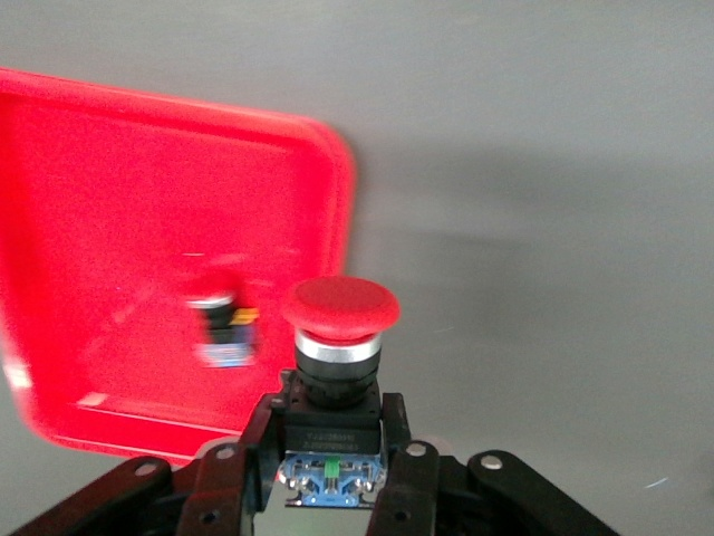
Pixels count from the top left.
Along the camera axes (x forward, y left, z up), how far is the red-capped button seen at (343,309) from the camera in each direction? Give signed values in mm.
[140, 6, -12]

